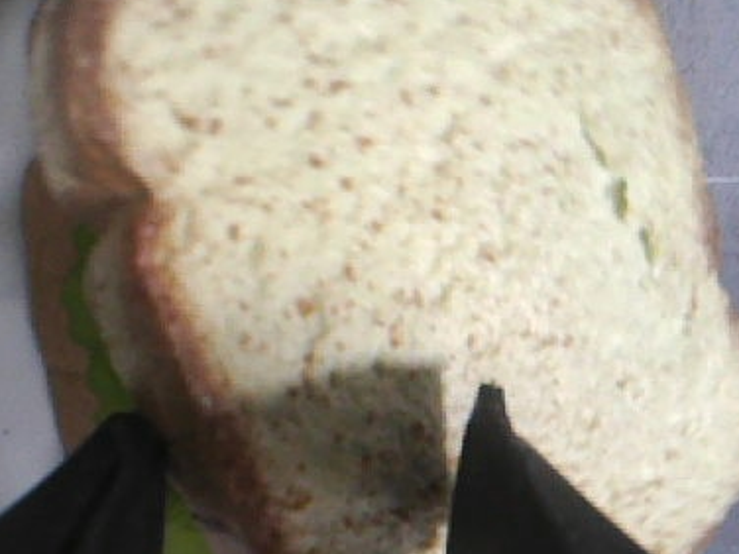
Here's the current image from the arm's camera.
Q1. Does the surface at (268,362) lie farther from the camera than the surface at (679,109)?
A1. no

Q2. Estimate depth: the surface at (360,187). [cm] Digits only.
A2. 12.4

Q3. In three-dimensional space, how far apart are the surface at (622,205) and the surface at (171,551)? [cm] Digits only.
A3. 8.9

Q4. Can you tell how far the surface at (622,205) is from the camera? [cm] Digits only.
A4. 15.7

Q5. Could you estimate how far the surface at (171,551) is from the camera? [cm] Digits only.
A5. 14.3

